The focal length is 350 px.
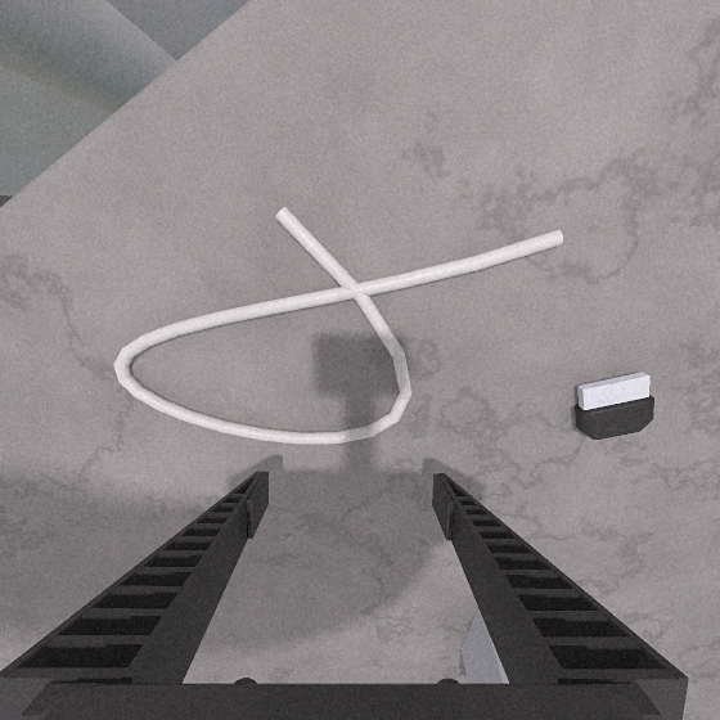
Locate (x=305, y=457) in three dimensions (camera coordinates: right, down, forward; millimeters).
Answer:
(-30, 53, 188)

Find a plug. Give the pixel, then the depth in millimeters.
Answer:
(615, 406), 162 millimeters

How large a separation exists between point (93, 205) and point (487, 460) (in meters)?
0.221

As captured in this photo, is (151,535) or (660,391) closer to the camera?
(660,391)

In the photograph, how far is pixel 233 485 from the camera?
19.7 centimetres

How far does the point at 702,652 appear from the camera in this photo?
23.8 cm

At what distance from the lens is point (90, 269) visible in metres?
0.155

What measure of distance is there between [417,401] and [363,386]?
0.094 feet

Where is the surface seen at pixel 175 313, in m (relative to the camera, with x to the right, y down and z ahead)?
(-0.086, -0.022, 0.161)

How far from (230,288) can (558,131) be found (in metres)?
0.147

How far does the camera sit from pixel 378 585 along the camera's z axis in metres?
0.223

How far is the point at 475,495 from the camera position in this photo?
0.638 feet

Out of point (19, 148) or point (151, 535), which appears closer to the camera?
point (151, 535)

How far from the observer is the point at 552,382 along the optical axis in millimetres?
168

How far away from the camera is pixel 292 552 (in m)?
0.214

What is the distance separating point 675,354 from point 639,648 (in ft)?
0.465

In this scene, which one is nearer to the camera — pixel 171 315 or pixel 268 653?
pixel 171 315

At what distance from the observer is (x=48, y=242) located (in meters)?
0.151
